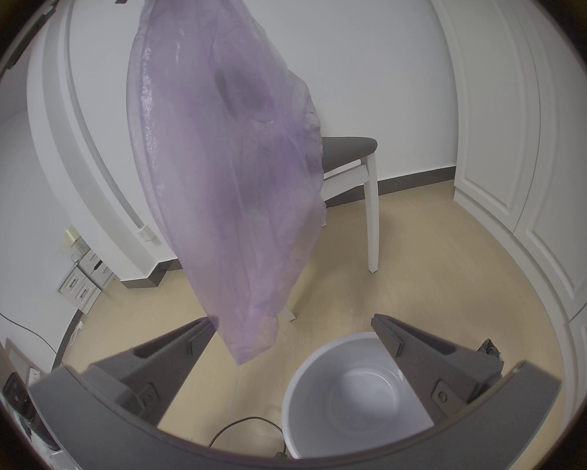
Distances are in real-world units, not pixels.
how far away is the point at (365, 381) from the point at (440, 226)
67.6 centimeters
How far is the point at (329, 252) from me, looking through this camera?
70.4 centimeters
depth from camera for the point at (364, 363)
30.7 centimeters
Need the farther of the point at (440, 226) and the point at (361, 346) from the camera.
the point at (440, 226)
